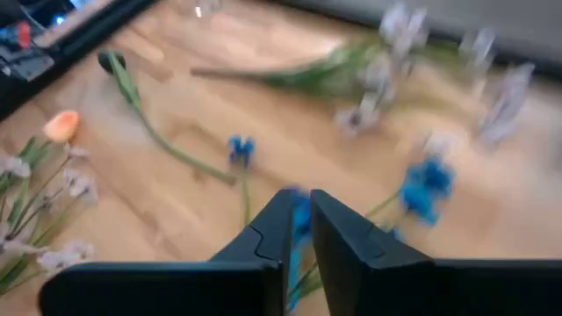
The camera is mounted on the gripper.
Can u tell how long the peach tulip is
About 49 mm
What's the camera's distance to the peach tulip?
About 370 mm
